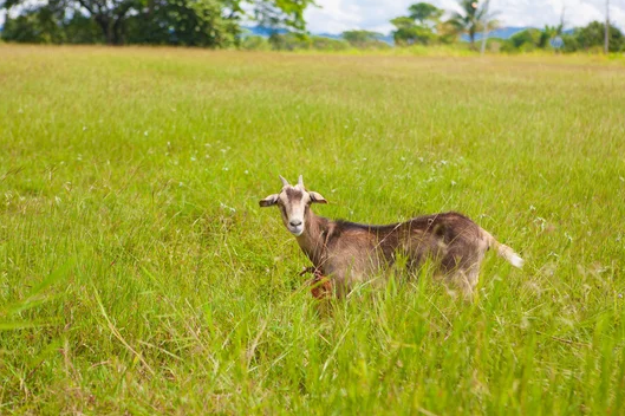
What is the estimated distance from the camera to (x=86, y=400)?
7.03 ft

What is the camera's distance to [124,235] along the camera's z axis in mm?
3864

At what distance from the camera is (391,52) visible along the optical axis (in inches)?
1618

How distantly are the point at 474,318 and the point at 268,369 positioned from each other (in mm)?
986

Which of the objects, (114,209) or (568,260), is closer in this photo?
(568,260)

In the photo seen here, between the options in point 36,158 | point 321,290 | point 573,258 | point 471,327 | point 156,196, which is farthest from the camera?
point 36,158

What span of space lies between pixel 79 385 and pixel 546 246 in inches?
129

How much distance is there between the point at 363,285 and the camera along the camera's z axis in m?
3.08

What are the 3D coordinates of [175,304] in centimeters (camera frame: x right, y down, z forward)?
(-73, 51, 291)

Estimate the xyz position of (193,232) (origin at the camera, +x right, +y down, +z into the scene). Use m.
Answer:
(-0.92, 0.19, 4.21)

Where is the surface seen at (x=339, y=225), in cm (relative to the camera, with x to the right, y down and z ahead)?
(19, 12, 381)

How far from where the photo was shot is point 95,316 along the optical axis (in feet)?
8.93

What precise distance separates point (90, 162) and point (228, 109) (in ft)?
12.2

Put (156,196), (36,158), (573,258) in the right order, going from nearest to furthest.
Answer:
(573,258) < (156,196) < (36,158)

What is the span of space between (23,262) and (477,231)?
2.84 meters

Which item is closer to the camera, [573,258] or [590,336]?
[590,336]

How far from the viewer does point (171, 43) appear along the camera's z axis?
38.6 m

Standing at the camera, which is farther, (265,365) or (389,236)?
(389,236)

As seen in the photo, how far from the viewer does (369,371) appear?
218cm

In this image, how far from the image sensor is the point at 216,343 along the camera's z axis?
2.35 meters

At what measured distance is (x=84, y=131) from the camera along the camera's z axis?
758 cm

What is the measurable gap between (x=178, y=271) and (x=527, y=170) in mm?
4396

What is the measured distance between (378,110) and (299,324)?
319 inches
